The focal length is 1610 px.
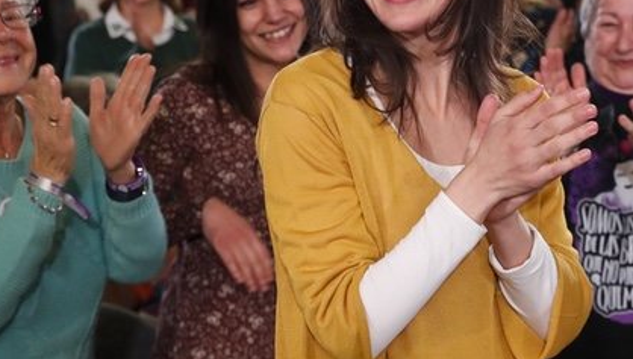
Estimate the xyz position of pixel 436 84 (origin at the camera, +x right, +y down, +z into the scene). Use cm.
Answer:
(16, -13, 214)

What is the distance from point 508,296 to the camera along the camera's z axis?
2055 millimetres

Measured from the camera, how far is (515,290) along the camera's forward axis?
6.69 ft

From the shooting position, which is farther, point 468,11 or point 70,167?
point 70,167

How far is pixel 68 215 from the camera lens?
2955mm

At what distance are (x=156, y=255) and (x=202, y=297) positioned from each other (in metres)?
0.15

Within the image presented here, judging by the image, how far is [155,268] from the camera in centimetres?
302

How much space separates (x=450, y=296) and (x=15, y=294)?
96cm

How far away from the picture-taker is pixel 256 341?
119 inches

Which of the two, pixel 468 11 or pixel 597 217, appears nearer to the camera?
pixel 468 11

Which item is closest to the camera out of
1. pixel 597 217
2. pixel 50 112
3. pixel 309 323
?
pixel 309 323

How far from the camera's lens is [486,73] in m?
2.15

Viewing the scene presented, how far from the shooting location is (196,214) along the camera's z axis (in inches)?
123

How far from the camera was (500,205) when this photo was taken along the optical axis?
1.94 m

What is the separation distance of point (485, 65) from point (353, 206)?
0.95 ft

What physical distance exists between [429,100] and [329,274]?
11.8 inches

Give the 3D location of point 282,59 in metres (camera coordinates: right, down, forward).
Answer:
(-0.07, -0.24, 3.25)

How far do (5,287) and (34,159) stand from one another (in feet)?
0.75

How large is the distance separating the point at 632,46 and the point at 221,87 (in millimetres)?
893

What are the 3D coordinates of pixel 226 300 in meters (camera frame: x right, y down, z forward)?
(-0.17, 0.23, 3.04)

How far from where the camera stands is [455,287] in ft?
6.72

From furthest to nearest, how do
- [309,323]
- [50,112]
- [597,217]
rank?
[597,217] > [50,112] > [309,323]

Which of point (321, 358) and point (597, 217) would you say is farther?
point (597, 217)
